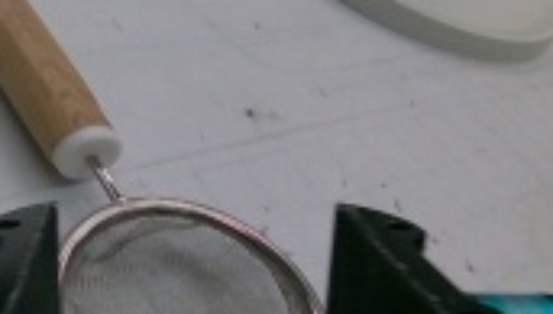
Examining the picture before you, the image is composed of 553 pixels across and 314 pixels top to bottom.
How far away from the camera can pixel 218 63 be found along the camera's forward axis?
0.266m

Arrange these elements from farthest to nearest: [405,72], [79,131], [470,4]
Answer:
[470,4] → [405,72] → [79,131]

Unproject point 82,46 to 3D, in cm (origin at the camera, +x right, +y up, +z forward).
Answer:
(-6.6, 3.8, 23.5)

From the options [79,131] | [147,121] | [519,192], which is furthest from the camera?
[519,192]

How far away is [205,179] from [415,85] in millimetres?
137

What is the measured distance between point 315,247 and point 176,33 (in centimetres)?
10.0

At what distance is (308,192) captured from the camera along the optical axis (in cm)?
23.8

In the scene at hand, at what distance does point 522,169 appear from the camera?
0.315 meters

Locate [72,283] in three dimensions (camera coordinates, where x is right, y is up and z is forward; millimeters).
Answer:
(-49, -30, 162)

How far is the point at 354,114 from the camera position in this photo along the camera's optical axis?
0.932 ft

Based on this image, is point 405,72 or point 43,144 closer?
point 43,144

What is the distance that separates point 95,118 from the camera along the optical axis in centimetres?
18.4

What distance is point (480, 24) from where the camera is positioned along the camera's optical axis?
0.372 m

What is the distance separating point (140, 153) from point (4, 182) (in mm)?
46

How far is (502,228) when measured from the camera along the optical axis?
27.7 cm

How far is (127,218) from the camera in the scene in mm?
177

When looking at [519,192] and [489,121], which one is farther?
[489,121]

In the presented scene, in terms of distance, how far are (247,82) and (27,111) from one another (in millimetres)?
99

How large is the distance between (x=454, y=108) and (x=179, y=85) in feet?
0.439

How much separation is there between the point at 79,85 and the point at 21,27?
0.089 ft

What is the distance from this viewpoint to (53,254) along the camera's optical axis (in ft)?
0.345

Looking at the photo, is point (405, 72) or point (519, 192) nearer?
point (519, 192)

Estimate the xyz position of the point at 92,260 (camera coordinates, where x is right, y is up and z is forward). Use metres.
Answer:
(-0.047, -0.026, 0.173)
